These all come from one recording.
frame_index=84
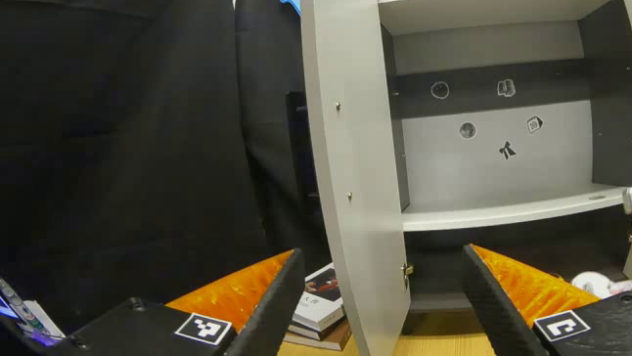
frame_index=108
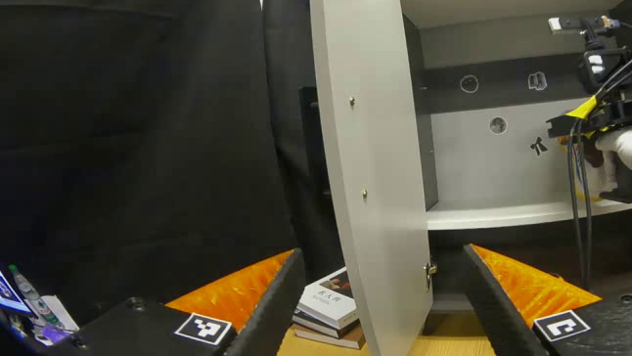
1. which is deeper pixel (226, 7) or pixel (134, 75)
Pixel (226, 7)
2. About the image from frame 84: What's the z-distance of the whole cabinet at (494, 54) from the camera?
~0.57 m
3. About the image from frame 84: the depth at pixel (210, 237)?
~0.99 m
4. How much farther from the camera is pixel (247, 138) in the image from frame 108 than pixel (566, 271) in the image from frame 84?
0.55 m
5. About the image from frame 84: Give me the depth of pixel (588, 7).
~0.36 m
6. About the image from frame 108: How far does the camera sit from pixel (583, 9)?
~0.39 m
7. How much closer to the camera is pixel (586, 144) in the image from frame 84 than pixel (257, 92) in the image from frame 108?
0.51 m
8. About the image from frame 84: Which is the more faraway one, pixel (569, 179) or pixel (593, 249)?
Pixel (569, 179)
